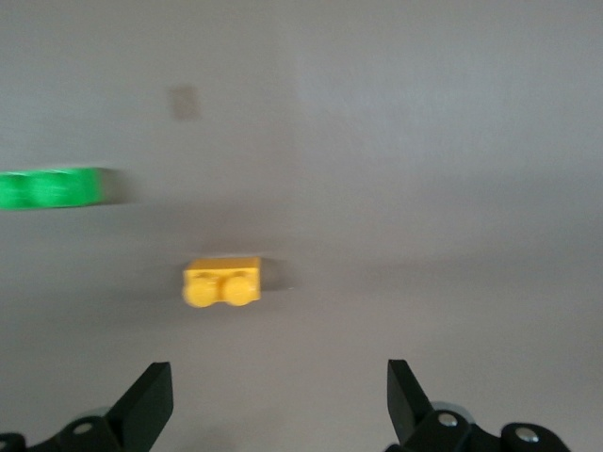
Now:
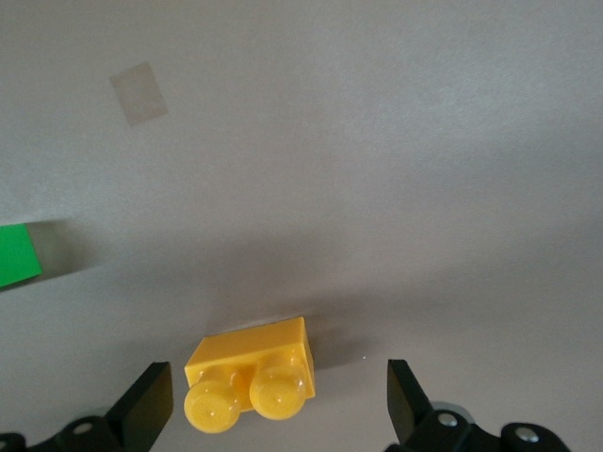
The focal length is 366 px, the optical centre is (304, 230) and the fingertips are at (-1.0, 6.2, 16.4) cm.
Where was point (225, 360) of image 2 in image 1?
[209, 270]
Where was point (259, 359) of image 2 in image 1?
[229, 273]
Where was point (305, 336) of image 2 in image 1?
[260, 267]
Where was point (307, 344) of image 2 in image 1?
[260, 271]
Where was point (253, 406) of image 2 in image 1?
[222, 295]
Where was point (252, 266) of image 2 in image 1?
[235, 220]
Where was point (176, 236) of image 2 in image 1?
[192, 192]
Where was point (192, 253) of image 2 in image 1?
[200, 204]
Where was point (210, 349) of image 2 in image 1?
[201, 264]
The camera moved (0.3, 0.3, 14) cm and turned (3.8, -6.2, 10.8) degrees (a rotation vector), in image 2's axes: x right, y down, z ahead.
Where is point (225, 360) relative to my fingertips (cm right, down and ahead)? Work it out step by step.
In image 1: (209, 270)
Lens distortion: small
With the camera's turn undone = (209, 270) rotated by (-3.8, 6.2, -10.8) degrees = (261, 307)
Disparity in y = 307 - 360 = -53 px
Pixels from centre = 307 - 230 = 77 px
Depth = (focal length * move down - pixels from centre * move ahead) / disparity = (366 * 0.3 - 77 * 14) / (-53) = (109.8 - 1078) / (-53) = -968.2 / (-53) = 18.3 cm
Right of the camera = (x - centre x) * depth / focal length = (225 - 304) * 18.3 / 366 = -4.0 cm
Down from the camera = (y - centre y) * depth / focal length = (360 - 230) * 18.3 / 366 = 6.5 cm
From the fingertips = (right, down, depth) - fingertips = (-4.0, 6.5, 18.3) - (-1.0, 6.2, 16.4) = (-3.0, 0.3, 1.9) cm
Would closing now pinch that exact spot? no
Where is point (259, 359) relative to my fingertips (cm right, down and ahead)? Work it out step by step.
In image 1: (229, 273)
Lens distortion: small
With the camera's turn undone = (229, 273) rotated by (-3.8, 6.2, -10.8) degrees = (280, 306)
Disparity in y = 306 - 359 = -53 px
Pixels from centre = 306 - 230 = 76 px
Depth = (focal length * move down - pixels from centre * move ahead) / disparity = (366 * 0.3 - 76 * 14) / (-53) = (109.8 - 1064) / (-53) = -954.2 / (-53) = 18.0 cm
Right of the camera = (x - centre x) * depth / focal length = (259 - 304) * 18.0 / 366 = -2.2 cm
Down from the camera = (y - centre y) * depth / focal length = (359 - 230) * 18.0 / 366 = 6.3 cm
From the fingertips = (right, down, depth) - fingertips = (-2.2, 6.3, 18.0) - (-1.0, 6.2, 16.4) = (-1.2, 0.1, 1.6) cm
Would closing now pinch that exact spot? maybe
